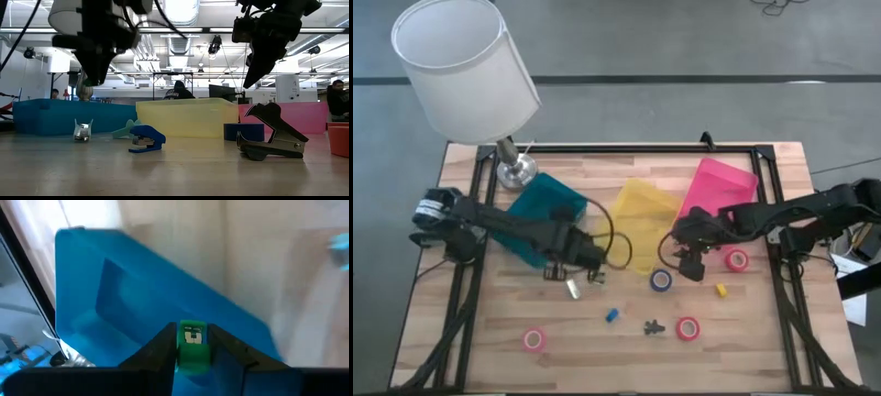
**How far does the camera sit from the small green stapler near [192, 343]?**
roughly 3.7 in

